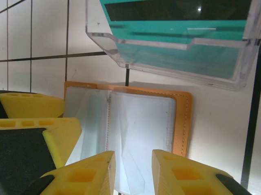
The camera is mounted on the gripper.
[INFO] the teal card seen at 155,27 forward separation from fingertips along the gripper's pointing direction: 0.043 meters
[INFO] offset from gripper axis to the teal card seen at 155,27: 0.013 meters right; 0.068 meters up
